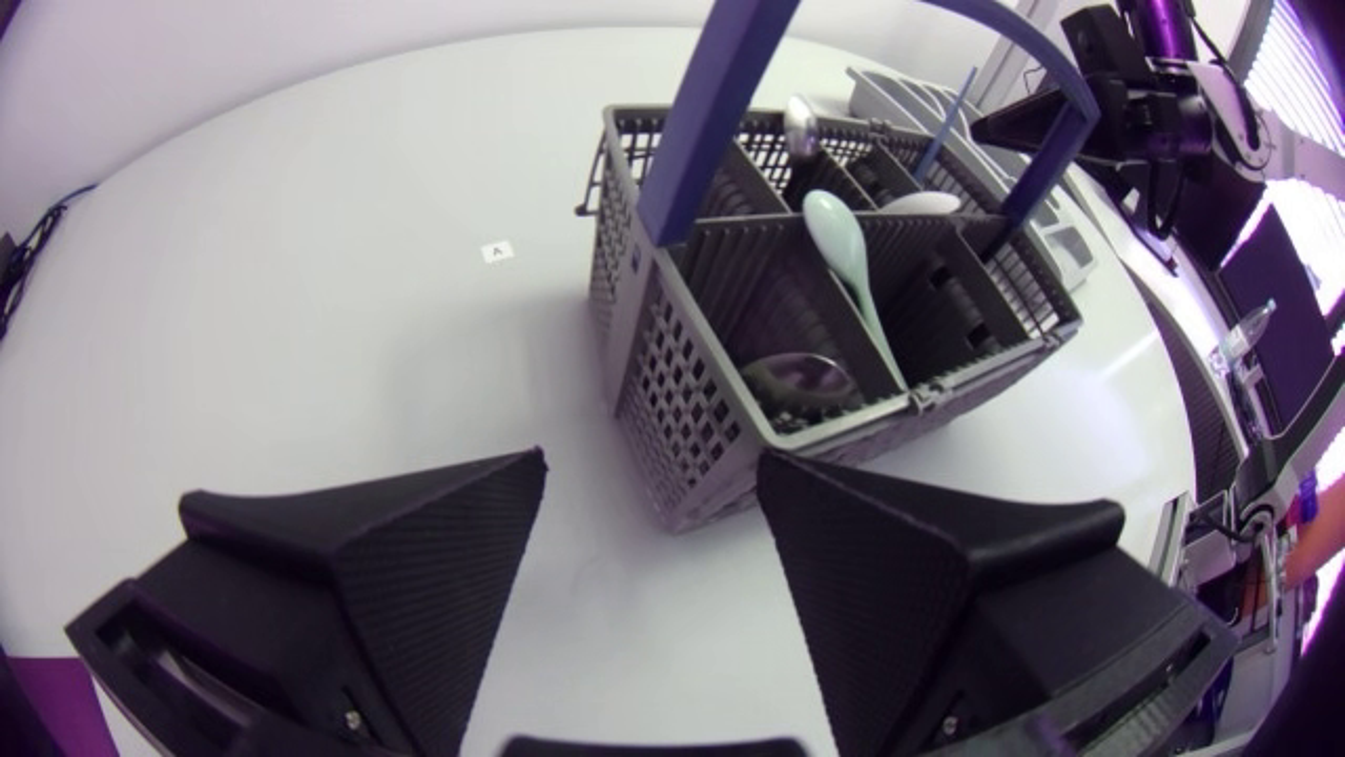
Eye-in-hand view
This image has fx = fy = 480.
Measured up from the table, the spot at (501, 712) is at 0.0 cm.
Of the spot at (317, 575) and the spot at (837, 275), the spot at (317, 575) is higher.
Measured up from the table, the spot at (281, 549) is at 16.0 cm.
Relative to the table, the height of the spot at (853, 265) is 11.3 cm.
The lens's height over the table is 21.1 cm.
